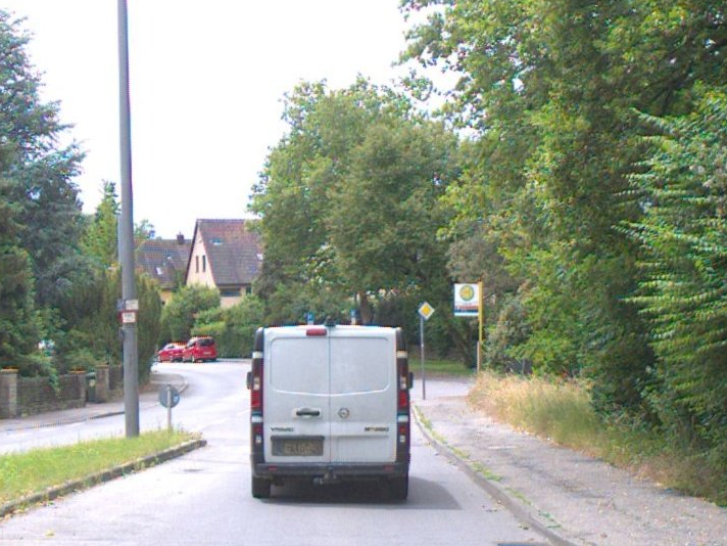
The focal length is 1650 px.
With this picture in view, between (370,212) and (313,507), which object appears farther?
(370,212)

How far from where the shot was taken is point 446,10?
94.7ft

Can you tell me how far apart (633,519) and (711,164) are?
3388 millimetres

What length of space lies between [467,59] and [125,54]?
604 cm

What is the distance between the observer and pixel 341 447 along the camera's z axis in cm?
1812

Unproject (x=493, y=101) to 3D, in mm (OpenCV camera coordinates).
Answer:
(2051, -2574, 26198)

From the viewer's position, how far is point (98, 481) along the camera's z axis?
20883 millimetres

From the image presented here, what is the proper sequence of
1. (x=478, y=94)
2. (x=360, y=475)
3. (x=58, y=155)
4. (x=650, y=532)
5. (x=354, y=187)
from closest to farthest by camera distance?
(x=650, y=532) < (x=360, y=475) < (x=478, y=94) < (x=58, y=155) < (x=354, y=187)

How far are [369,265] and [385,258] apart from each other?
957 mm

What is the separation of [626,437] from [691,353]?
4.54 metres

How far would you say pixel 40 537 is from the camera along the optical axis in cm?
1446

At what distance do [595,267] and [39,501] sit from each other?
29.3 feet

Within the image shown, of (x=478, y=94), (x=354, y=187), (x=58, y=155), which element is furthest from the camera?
(x=354, y=187)

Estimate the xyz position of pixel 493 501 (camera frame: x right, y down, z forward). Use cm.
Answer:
(153, 257, 1937)

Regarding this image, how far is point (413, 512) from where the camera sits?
1775 cm

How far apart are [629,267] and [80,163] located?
4590 centimetres

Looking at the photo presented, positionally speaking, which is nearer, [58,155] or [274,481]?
[274,481]

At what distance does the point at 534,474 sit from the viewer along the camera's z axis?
2135 centimetres

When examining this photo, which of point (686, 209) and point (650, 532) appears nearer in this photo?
point (650, 532)

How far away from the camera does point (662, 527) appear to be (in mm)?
14921

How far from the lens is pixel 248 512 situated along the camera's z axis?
57.1 feet

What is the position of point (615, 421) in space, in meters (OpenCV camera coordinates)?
(3.87, 2.17, 25.28)

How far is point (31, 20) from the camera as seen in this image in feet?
219
